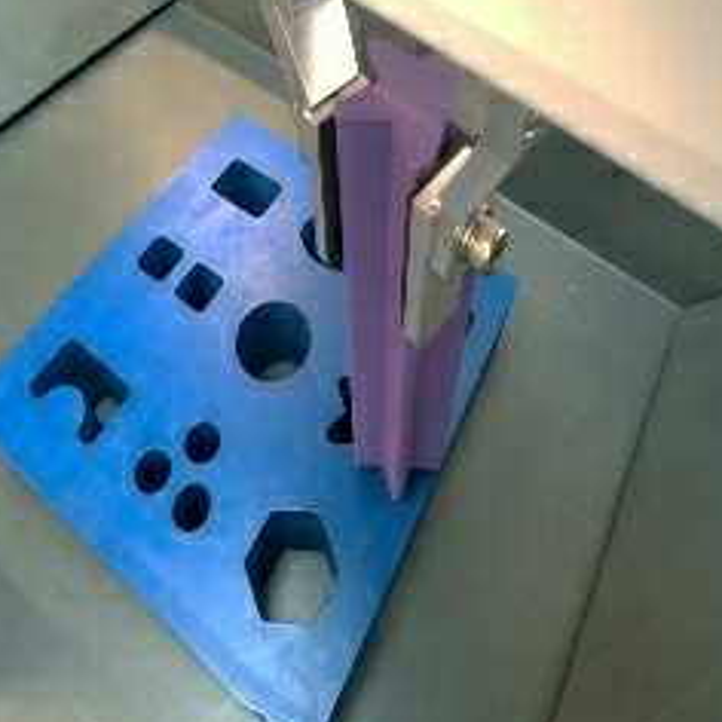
> What's the distance from my viewpoint to the surface at <579, 334>?
It's roughly 34.1 cm from the lens.
> Check which of the surface at <44, 130> and the surface at <172, 316> is farther from the camera.
The surface at <44, 130>.
> What's the distance from my viewpoint to the surface at <316, 469>?
It's 24.0 cm away.
> How far do you reckon the surface at <692, 500> is from the surface at <374, 656>?
Best guess: 17.9 cm.
> The surface at <130, 120> — depth?
The camera is 42.5 cm from the surface at <130, 120>.
> Checking: how far is the surface at <374, 656> from my camera right now?
Looks like 24.9 cm.
> Distance of the surface at <316, 469> relative to the surface at <579, 334>?
I'd say 21.3 cm.
> Could you estimate how far the surface at <692, 500> is from the camera?
Depth: 25.0 cm.
